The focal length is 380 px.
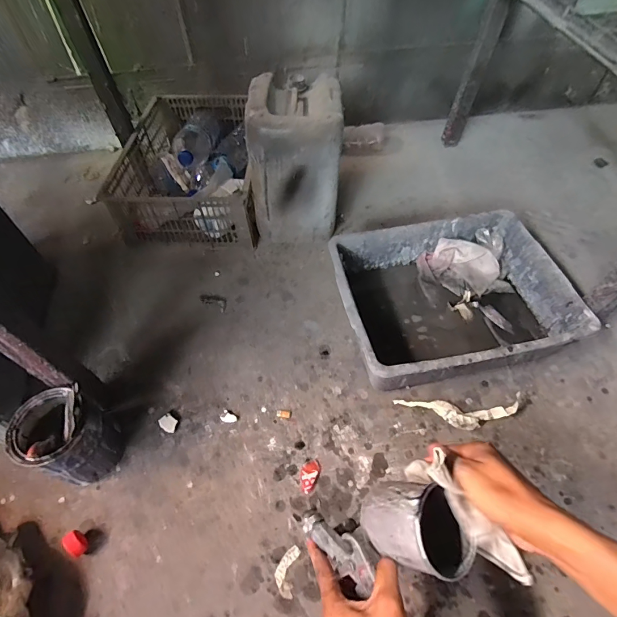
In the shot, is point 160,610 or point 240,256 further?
point 240,256

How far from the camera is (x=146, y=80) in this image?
1.01 meters

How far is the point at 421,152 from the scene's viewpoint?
3.598ft

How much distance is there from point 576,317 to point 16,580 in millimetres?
923

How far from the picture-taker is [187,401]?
687mm

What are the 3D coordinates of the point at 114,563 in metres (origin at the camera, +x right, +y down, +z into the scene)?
(-0.275, 0.362, 0.541)

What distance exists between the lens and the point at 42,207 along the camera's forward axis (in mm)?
1000

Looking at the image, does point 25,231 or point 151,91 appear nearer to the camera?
point 25,231

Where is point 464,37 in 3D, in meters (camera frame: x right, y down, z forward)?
(0.432, -0.752, 1.060)

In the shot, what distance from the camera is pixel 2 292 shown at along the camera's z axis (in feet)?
1.65

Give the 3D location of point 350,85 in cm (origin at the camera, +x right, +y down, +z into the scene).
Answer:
(12.5, -66.9, 114.4)

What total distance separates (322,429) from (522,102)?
125.1cm

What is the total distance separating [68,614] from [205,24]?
3.888 ft

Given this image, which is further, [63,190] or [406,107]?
[406,107]

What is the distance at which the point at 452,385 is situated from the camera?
69.4 centimetres

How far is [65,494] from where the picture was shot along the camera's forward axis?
60.6 cm

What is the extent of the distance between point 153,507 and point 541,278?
77.6 cm

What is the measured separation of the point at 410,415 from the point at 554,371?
289mm

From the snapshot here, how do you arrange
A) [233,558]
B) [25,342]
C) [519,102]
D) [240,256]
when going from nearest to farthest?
[25,342] → [233,558] → [240,256] → [519,102]

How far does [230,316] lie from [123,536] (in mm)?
412

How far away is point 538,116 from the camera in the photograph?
48.62 inches

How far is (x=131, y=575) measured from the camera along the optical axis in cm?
53.6

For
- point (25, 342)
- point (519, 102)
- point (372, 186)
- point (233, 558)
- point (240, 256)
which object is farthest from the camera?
point (519, 102)
